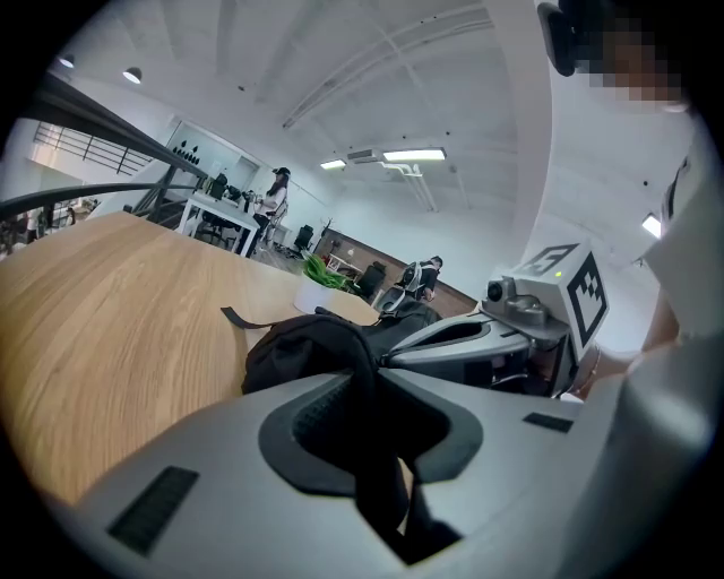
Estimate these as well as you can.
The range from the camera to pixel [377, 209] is 4.4 metres.
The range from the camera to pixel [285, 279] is 0.6 metres.
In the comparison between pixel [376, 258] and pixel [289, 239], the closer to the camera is pixel [376, 258].
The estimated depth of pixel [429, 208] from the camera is 3.4 metres.
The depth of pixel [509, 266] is 2.2 metres.
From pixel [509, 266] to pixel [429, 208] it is 2.0 metres.
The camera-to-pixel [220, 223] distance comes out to 2.3 metres.
